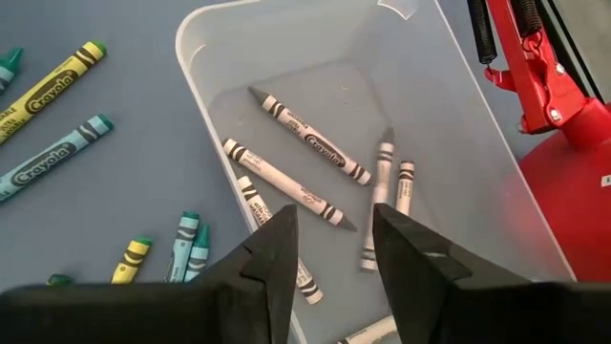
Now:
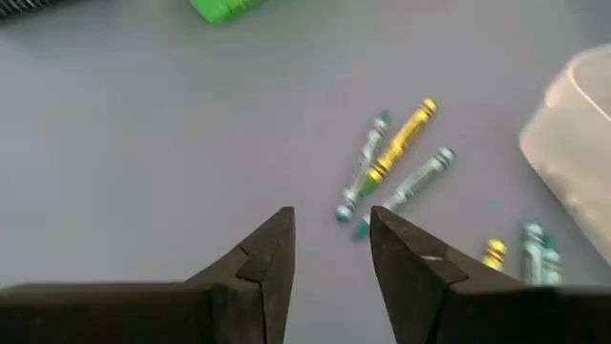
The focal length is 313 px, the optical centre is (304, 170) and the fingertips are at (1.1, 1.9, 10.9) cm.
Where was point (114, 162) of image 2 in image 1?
out of view
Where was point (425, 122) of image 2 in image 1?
[79, 74]
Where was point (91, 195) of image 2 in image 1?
out of view
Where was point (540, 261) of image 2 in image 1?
[183, 260]
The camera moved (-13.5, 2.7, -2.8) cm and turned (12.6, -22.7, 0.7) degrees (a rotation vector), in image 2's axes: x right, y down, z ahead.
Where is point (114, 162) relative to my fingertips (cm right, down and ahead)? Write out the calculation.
In image 1: out of view, so can't triangulate
Estimated depth: about 24.3 cm
Right of the camera: about -15.0 cm
Down from the camera: about -0.6 cm
From the fingertips = (right, down, depth) - fingertips = (-15.0, -0.6, 24.3) - (1.1, 1.9, 10.9) = (-16.1, -2.5, 13.4) cm
Would closing now pinch that exact spot? no
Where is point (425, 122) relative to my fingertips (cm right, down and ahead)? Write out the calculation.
In image 1: (79, 74)
Lens distortion: small
Without the rotation = (79, 74) rotated by (-12.6, 22.7, -0.7) degrees = (236, 157)
Parallax in x = 236 - 425 = -189 px
Pixels from centre = 236 - 304 = -68 px
Depth = (focal length * move right - pixels from centre * move ahead) / parallax = (313 * (-13.5) - (-68) * (-2.8)) / (-189) = (-4225.5 - 190.4) / (-189) = -4415.9 / (-189) = 23.4 cm
Right of the camera = (x - centre x) * depth / focal length = (425 - 304) * 23.4 / 313 = 9.0 cm
Down from the camera = (y - centre y) * depth / focal length = (122 - 170) * 23.4 / 313 = -3.6 cm
From the fingertips = (right, down, depth) - fingertips = (9.0, -3.6, 23.4) - (1.1, 1.9, 10.9) = (7.9, -5.5, 12.5) cm
Would closing now pinch that exact spot? no
